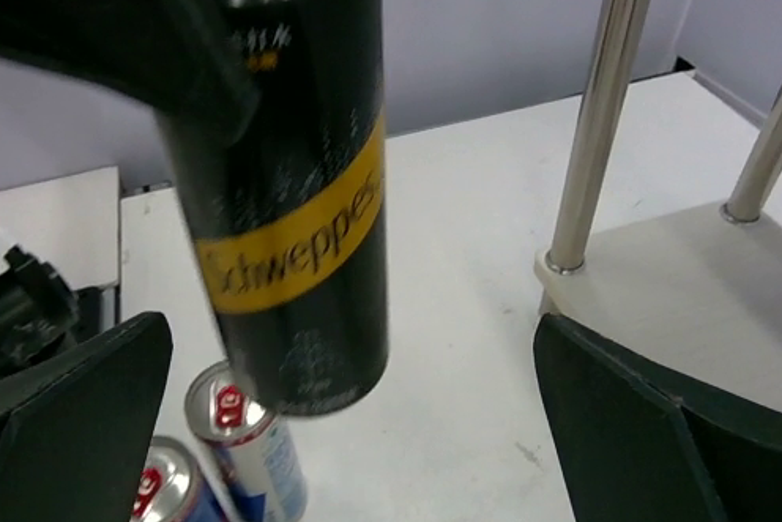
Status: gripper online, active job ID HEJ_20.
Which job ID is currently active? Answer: The active job ID is HEJ_20.
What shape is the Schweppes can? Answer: A tall cylinder
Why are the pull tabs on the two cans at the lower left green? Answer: The pull tabs on those two cans are red, not green.
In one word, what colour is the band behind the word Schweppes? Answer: Yellow
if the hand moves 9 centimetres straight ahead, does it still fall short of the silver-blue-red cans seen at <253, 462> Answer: No
